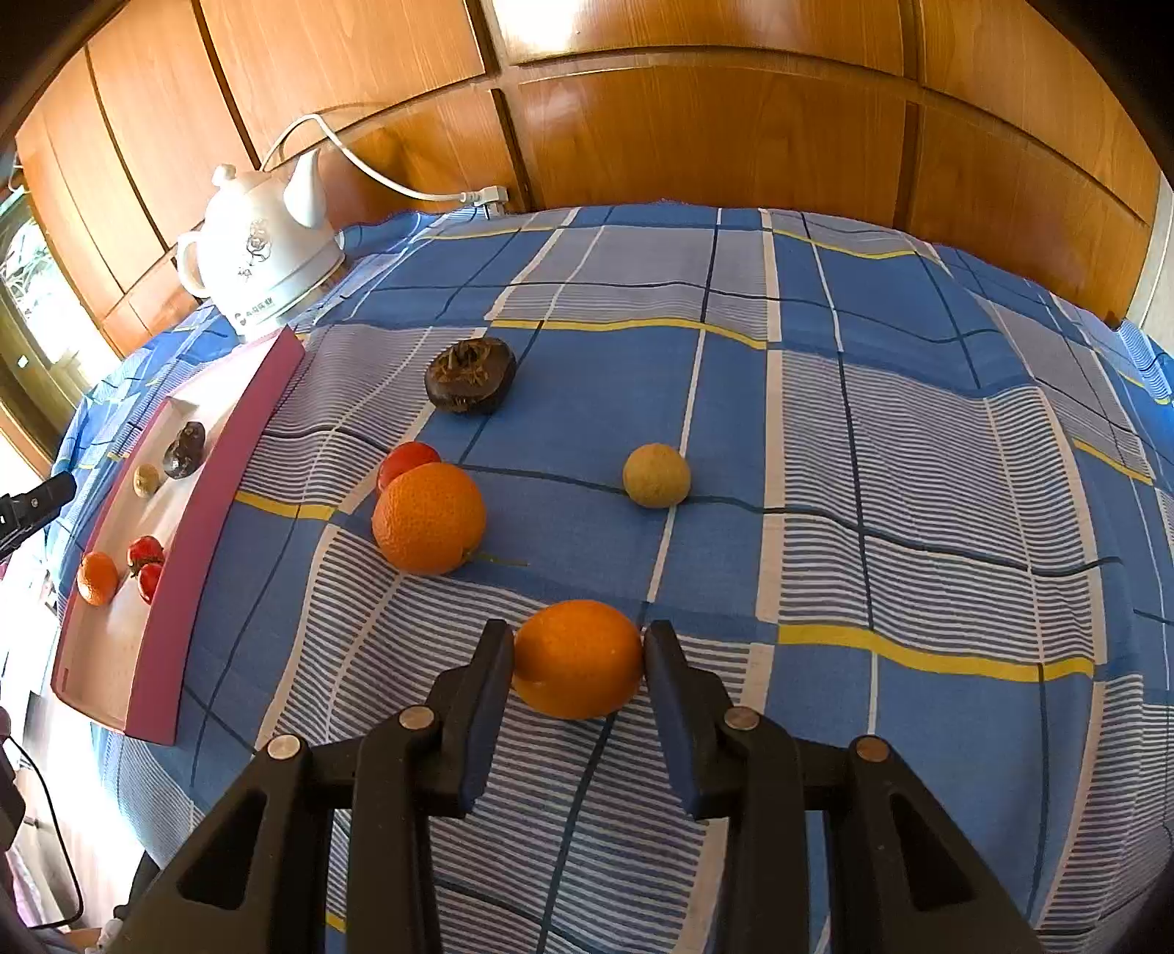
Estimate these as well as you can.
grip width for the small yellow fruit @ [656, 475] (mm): 25
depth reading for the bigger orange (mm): 145
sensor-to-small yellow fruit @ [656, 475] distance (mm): 158
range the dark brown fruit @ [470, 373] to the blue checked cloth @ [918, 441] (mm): 215
